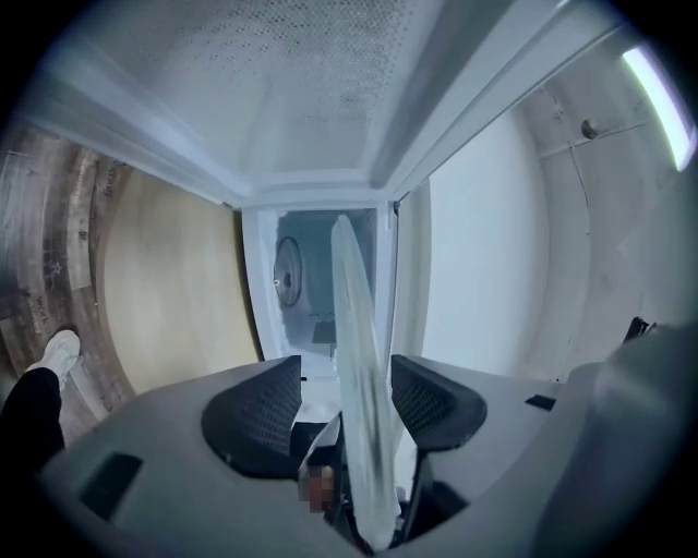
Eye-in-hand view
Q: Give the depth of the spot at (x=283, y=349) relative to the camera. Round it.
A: Maybe 32 centimeters.
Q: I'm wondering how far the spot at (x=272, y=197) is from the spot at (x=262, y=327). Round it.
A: Just about 21 centimeters.
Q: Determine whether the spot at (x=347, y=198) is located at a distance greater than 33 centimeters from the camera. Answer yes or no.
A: No
